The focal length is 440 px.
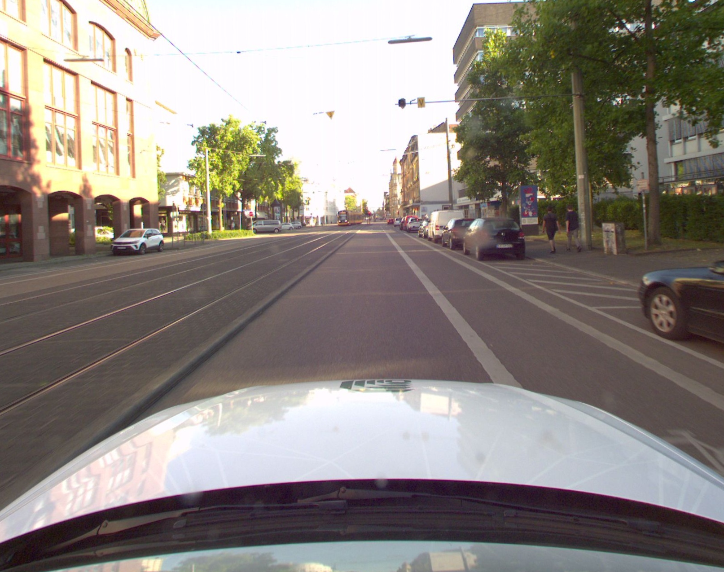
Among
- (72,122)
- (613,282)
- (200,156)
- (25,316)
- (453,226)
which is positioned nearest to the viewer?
(25,316)

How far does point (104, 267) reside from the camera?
818 inches

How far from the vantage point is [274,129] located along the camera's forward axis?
2515 inches

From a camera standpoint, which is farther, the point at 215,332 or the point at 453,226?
the point at 453,226

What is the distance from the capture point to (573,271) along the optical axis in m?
11.7

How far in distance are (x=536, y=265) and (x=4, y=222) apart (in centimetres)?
2686

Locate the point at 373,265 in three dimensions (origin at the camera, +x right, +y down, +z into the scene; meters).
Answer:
(0.41, -0.73, 14.76)

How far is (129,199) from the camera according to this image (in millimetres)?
29518

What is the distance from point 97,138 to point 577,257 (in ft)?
90.7

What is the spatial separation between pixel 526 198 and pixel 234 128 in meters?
41.6

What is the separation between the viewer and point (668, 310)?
5.38 meters

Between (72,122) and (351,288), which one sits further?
(72,122)

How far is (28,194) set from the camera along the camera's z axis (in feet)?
68.4

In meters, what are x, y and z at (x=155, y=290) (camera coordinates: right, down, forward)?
(-5.03, 0.05, 10.89)

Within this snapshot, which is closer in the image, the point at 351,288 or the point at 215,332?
the point at 215,332

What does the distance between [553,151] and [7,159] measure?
24.8 m

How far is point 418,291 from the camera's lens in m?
9.50

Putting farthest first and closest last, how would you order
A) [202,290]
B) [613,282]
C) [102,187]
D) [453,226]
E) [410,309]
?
[102,187], [453,226], [202,290], [613,282], [410,309]

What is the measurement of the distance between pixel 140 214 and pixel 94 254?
35.5ft

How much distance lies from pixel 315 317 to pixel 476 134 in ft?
79.2

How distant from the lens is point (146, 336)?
6.47 meters

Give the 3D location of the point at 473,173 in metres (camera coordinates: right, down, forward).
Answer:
(8.05, -8.00, 30.21)

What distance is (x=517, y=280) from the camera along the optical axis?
10451 mm
